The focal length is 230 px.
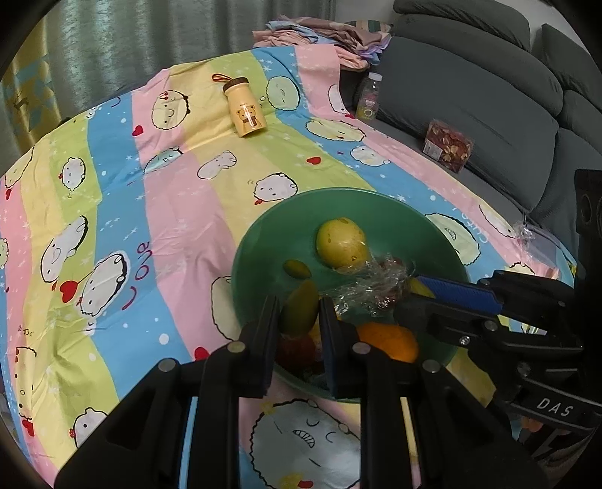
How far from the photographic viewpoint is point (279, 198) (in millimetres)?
329

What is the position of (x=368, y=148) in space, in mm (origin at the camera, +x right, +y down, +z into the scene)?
(147, -216, 466)

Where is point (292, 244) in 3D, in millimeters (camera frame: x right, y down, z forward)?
(-10, 0, 251)

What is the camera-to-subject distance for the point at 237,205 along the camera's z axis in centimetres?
32.0

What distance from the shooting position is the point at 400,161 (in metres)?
0.441

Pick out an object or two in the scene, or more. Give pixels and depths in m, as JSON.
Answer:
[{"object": "green mango", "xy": [301, 307], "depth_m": 0.113}, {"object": "orange", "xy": [389, 340], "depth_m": 0.152}, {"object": "yellow pear-like fruit", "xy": [341, 243], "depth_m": 0.226}, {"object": "small green fruit", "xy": [296, 268], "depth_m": 0.245}, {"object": "green bowl", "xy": [260, 241], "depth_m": 0.208}]

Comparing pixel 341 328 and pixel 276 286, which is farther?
pixel 276 286

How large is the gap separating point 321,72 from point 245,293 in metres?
0.628

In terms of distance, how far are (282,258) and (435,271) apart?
161 millimetres

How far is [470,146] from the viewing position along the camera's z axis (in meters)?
0.407

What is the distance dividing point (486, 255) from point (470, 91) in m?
0.493

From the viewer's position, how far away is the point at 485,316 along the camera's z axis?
0.090 metres

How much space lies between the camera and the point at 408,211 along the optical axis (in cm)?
22.1

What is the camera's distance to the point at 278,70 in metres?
0.484

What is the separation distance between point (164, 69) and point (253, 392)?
58.9 cm

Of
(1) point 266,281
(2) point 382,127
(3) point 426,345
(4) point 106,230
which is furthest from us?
(2) point 382,127

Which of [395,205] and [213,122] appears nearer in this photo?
[395,205]

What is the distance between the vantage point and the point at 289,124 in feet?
1.699
